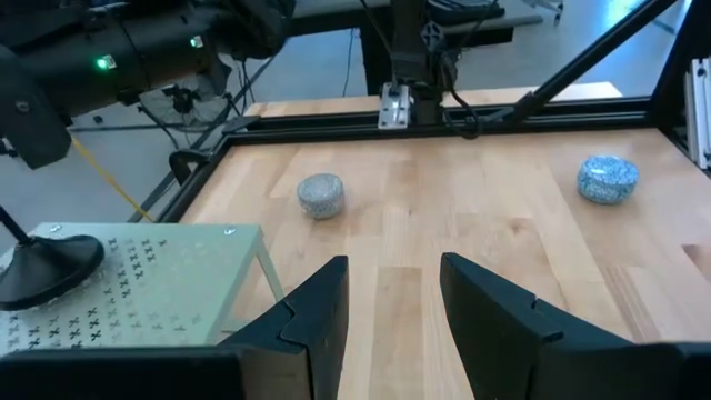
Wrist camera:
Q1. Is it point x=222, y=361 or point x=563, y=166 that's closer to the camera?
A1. point x=222, y=361

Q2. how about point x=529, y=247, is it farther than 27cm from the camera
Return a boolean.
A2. true

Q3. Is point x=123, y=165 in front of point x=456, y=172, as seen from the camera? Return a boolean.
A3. false

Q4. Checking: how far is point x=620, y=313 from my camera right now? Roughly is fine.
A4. 34cm

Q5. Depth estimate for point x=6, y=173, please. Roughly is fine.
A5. 257cm

